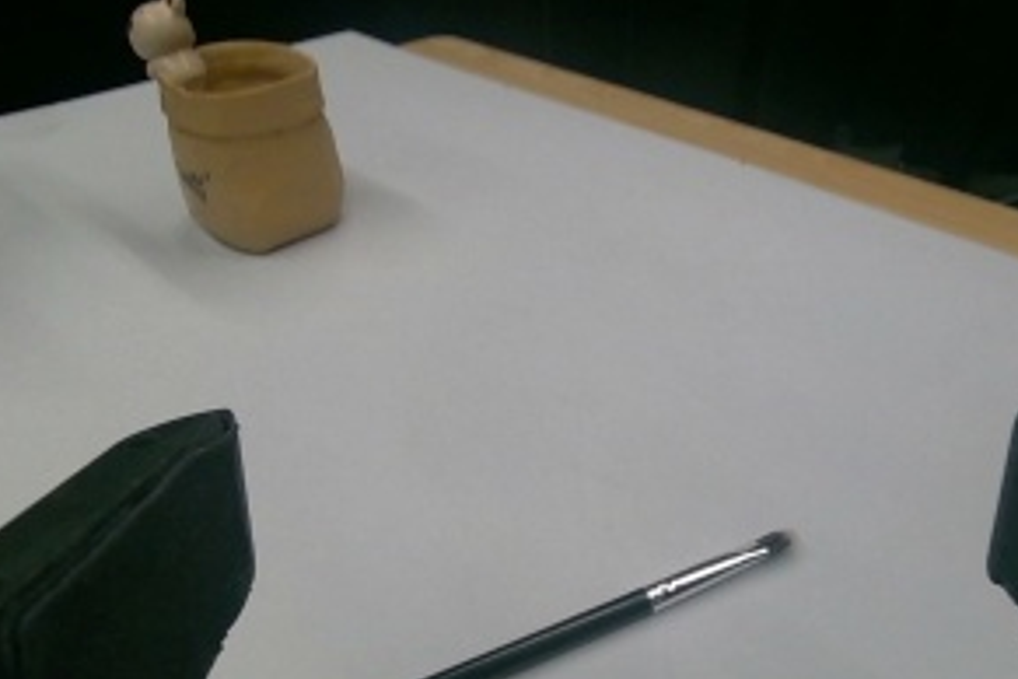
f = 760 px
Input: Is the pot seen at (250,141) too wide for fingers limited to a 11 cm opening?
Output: No
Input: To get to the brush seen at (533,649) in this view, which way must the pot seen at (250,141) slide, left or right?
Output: right
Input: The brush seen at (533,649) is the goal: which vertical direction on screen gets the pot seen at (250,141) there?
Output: down
